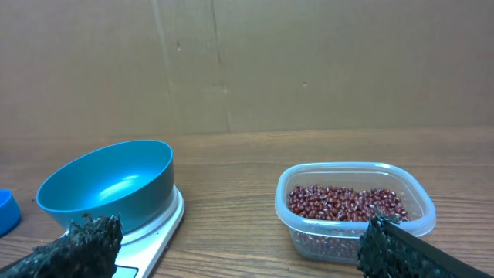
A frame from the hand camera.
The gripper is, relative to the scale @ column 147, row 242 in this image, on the right.
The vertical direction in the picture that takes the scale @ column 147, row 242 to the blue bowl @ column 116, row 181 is up.
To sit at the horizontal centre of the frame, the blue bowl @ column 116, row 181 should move right.
